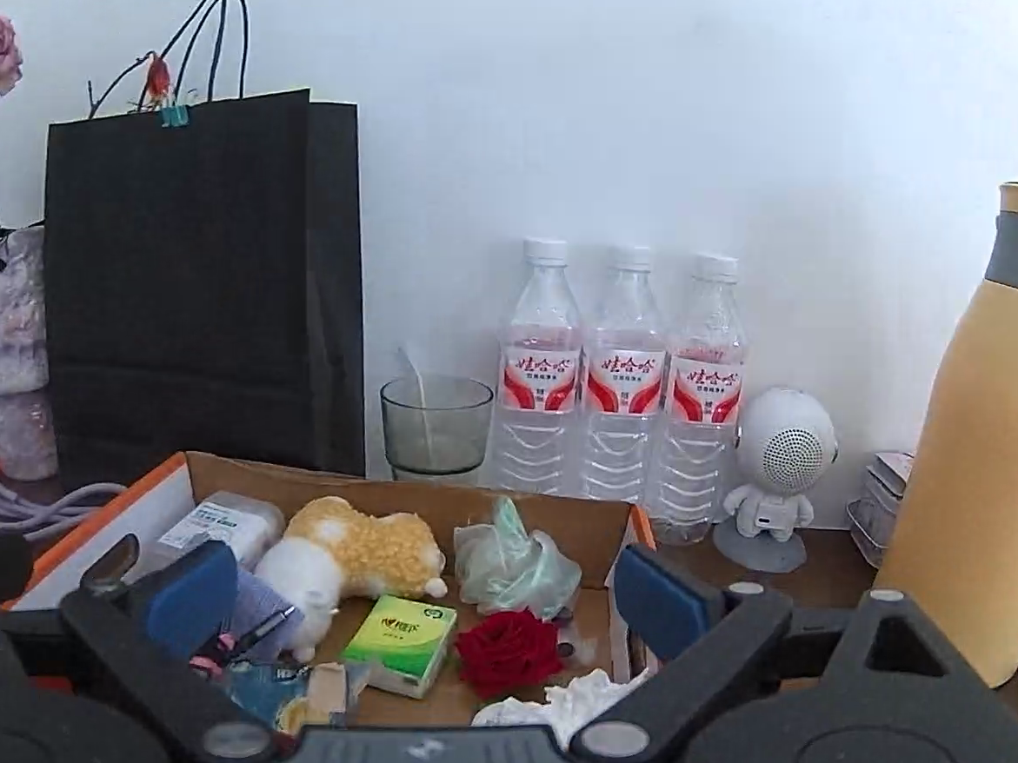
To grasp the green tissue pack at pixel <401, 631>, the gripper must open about 0.05 metres.
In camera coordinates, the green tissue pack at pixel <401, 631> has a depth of 0.35 metres.
